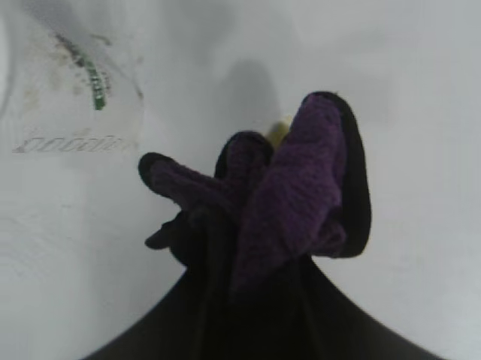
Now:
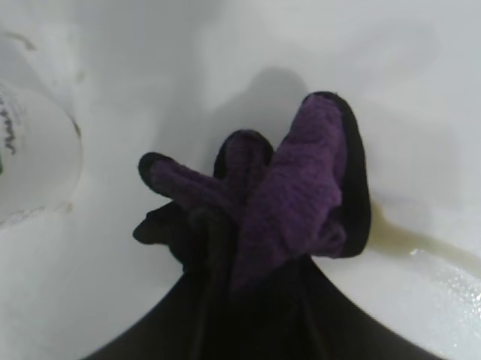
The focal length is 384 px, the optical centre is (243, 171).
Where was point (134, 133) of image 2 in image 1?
[175, 95]
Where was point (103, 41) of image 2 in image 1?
[156, 37]
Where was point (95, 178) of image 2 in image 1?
[149, 126]
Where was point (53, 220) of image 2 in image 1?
[121, 155]
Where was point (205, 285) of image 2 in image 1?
on the gripper
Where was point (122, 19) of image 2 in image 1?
[169, 23]
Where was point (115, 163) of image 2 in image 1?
[162, 115]
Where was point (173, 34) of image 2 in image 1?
[200, 31]
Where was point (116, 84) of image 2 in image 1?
[164, 64]
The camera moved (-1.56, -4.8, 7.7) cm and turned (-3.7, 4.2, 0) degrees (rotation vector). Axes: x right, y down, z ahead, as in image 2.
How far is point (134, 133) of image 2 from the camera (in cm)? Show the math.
In image 1: (175, 95)
Lens distortion: small
Corrected for the turn = (175, 95) rotated by (3.7, -4.2, 0) degrees = (144, 67)
Disparity in y = 67 - 133 = -66 px
Pixels from centre = 67 - 171 = -104 px
Depth = (focal length * move down - pixels from centre * move ahead) / disparity = (384 * (-4.8) - (-104) * 7.7) / (-66) = (-1843.2 - (-800.8)) / (-66) = -1042.4 / (-66) = 15.8 cm
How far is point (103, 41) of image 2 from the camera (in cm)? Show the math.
In image 1: (156, 37)
Lens distortion: small
Corrected for the turn = (156, 37) rotated by (3.7, -4.2, 0) degrees = (123, 5)
Disparity in y = 5 - 41 = -36 px
Pixels from centre = 5 - 171 = -166 px
Depth = (focal length * move down - pixels from centre * move ahead) / disparity = (384 * (-4.8) - (-166) * 7.7) / (-36) = (-1843.2 - (-1278.2)) / (-36) = -565 / (-36) = 15.7 cm
